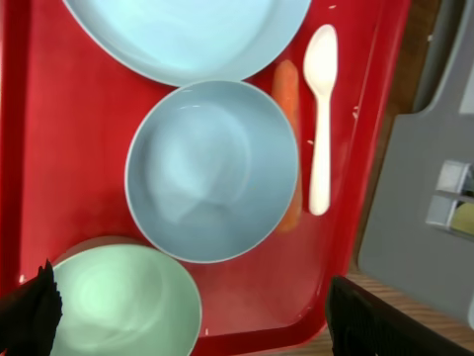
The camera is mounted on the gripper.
I need to move sideways to line up with the orange carrot, and the move is 0.070 metres right.
Along where the gripper points, the separation between its tips and the orange carrot is 0.179 metres.
The gripper's vertical error to the orange carrot, expressed in its own frame, is 0.037 metres up.
